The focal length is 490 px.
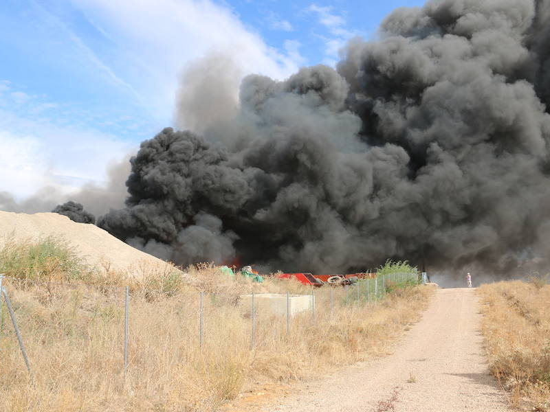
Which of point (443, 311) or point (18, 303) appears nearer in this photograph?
point (18, 303)

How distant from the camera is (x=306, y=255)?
46.7 m

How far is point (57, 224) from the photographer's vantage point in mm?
24251

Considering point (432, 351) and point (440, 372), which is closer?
point (440, 372)

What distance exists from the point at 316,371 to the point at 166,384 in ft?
11.3

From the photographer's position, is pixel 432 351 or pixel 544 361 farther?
pixel 432 351

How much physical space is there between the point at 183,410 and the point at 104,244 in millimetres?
19294

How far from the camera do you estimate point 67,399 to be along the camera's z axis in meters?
5.55

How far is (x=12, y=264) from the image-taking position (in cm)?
1240

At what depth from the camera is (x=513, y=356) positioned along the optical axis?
916 cm

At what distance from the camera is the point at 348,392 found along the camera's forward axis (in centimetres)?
780

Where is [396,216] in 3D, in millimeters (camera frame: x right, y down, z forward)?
(12051, 1072, 48386)

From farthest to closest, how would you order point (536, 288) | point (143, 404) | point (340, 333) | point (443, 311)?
point (536, 288) → point (443, 311) → point (340, 333) → point (143, 404)

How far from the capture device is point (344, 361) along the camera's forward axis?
10536mm

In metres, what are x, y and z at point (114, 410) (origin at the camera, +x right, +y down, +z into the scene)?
(-2.01, 2.57, 6.07)

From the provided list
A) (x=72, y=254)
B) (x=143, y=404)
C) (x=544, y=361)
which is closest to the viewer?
(x=143, y=404)

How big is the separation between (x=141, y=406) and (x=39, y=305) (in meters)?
4.60

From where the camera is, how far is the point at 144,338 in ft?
27.5

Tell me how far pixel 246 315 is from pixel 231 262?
35364 millimetres

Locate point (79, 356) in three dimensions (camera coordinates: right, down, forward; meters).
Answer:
(-2.92, 2.25, 7.22)

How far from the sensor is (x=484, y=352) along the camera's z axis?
11503 millimetres

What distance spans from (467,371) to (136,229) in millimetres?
40647

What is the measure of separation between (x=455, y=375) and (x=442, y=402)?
221cm
